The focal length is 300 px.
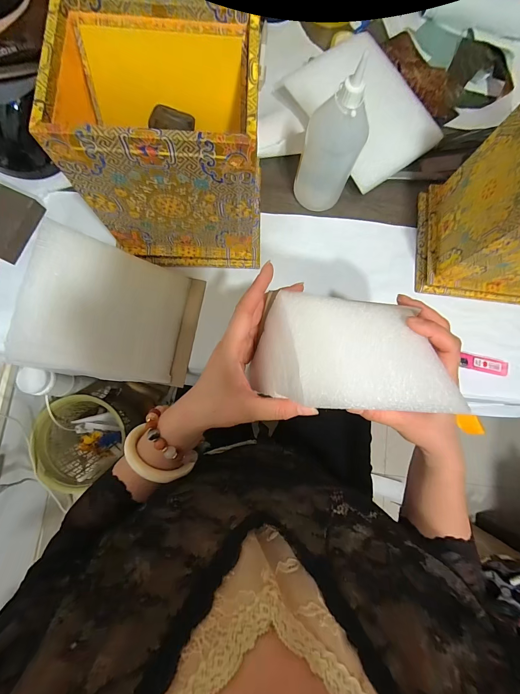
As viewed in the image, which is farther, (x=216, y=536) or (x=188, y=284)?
(x=188, y=284)

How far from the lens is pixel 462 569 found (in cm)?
33.5

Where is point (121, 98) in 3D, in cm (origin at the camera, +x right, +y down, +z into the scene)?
(-14.3, -25.7, 31.0)

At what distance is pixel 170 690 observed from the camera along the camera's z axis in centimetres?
15.5

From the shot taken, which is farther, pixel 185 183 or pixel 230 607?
pixel 185 183

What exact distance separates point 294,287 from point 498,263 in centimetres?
28.6

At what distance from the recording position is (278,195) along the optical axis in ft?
1.60

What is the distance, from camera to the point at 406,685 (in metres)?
0.17

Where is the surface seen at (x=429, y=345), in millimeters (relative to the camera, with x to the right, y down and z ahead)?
(149, -2, 266)

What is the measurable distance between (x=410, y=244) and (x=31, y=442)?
102.7cm

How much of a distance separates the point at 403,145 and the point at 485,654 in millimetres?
595

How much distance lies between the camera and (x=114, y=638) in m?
0.18

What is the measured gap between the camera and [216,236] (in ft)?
1.29

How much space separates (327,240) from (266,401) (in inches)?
12.13

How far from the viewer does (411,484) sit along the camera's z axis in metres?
0.37

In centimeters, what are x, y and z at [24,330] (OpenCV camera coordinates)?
(-25.7, -1.8, 32.7)

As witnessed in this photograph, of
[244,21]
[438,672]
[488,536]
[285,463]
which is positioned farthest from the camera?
[488,536]

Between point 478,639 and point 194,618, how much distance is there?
0.21 meters

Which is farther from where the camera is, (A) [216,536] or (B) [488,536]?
(B) [488,536]

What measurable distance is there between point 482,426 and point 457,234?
41.63 inches

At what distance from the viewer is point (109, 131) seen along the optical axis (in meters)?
0.24

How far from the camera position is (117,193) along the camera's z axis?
0.31 metres

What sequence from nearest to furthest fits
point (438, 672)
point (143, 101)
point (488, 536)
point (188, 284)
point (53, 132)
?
point (438, 672)
point (53, 132)
point (143, 101)
point (188, 284)
point (488, 536)
